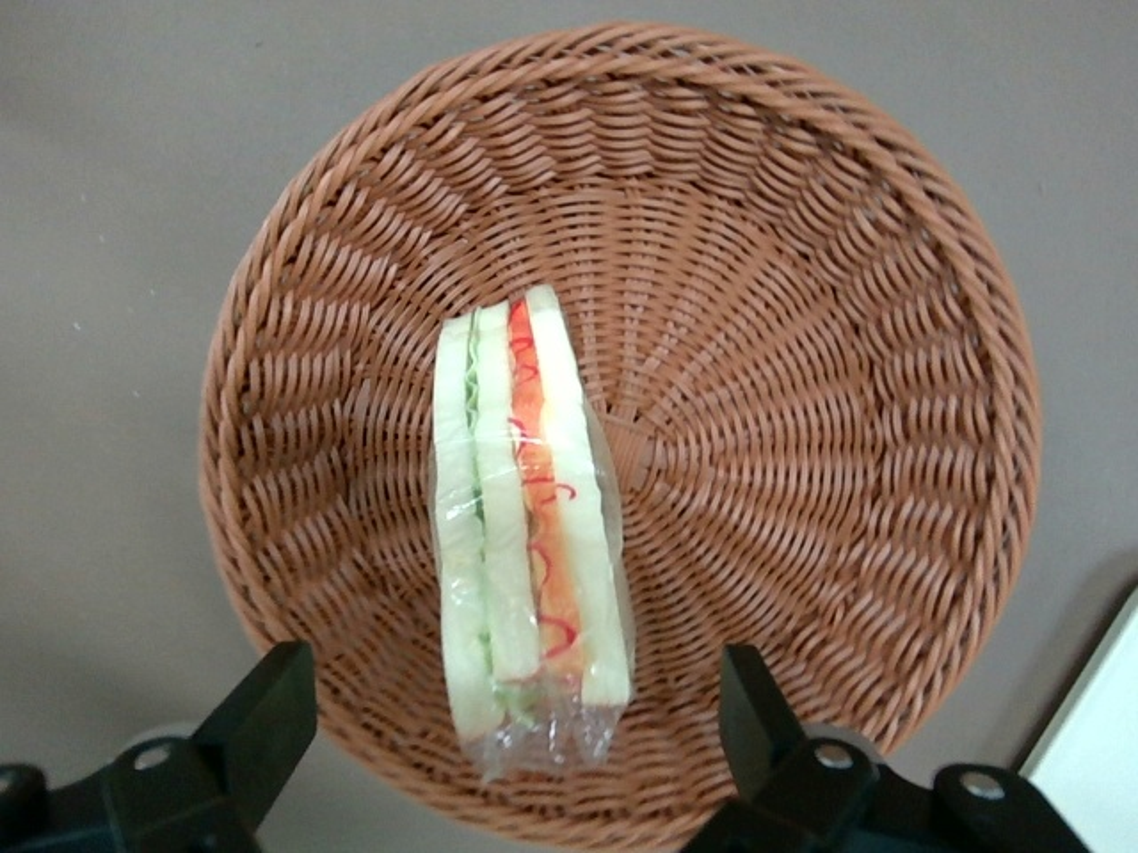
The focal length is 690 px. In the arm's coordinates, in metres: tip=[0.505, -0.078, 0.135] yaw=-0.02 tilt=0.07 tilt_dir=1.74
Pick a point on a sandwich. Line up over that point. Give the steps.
Sandwich: at (528, 535)
Going straight down, the gripper lands at: (528, 625)
Error right in the picture ≈ -0.001 m
Error up in the picture ≈ 0.020 m
Picture right, in the arm's axes = (cos(yaw), sin(yaw)) = (cos(-0.02), sin(-0.02)) = (1.000, -0.020)
Picture up, in the arm's axes = (-sin(yaw), cos(yaw)) = (0.020, 1.000)
Move = error right × picture right + error up × picture up = -0.001 × (1.000, -0.020) + 0.020 × (0.020, 1.000) = (-0.001, 0.020) m
Target = tip + move = (0.505, -0.078) + (-0.001, 0.020) = (0.504, -0.058) m
Length of the move = √((-0.001)² + 0.020²) = 0.02002 m
Lined up to begin with (within 0.02 m)? 0.02002 ≥ 0.02, so no
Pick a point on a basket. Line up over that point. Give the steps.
Basket: at (783, 320)
Going straight down, the gripper lands at: (528, 625)
Error right in the picture ≈ 0.094 m
Error up in the picture ≈ 0.085 m
Picture right, in the arm's axes = (cos(yaw), sin(yaw)) = (cos(-0.02), sin(-0.02)) = (1.000, -0.020)
Picture up, in the arm's axes = (-sin(yaw), cos(yaw)) = (0.020, 1.000)
Move = error right × picture right + error up × picture up = 0.094 × (1.000, -0.020) + 0.085 × (0.020, 1.000) = (0.096, 0.083) m
Target = tip + move = (0.505, -0.078) + (0.096, 0.083) = (0.601, 0.005) m
Length of the move = √(0.096² + 0.083²) = 0.127 m
Lined up to begin with (within 0.02 m)? 0.127 ≥ 0.02, so no
